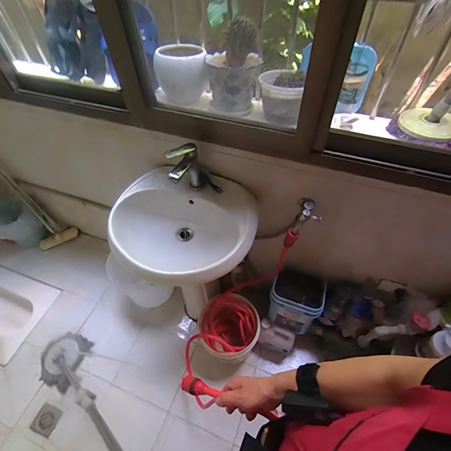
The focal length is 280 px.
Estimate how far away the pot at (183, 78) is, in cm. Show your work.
Edge pixels: (181, 43), (181, 105)
True size ≈ 19.1 cm
Apparent size = 105 − 43 = 62 px
Distance from the camera = focal length × true size ÷ apparent size = 280 × 19.1 ÷ 62 = 86.3 cm
